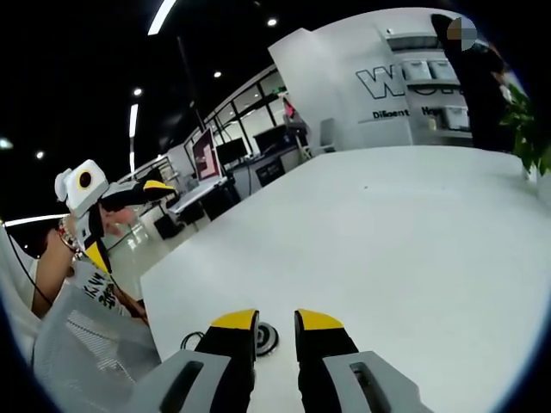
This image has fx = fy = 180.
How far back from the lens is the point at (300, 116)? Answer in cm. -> The point at (300, 116) is at a depth of 228.8 cm.
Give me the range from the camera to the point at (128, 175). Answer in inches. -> The point at (128, 175) is at a depth of 154.8 in.
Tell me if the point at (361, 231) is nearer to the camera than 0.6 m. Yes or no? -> yes
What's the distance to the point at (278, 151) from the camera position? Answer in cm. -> Measured from the camera, the point at (278, 151) is 237.1 cm away.
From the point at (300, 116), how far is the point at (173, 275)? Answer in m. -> The estimated distance from the point at (173, 275) to the point at (300, 116) is 2.580 m.
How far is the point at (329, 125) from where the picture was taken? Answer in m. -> The camera is separated from the point at (329, 125) by 1.987 m.
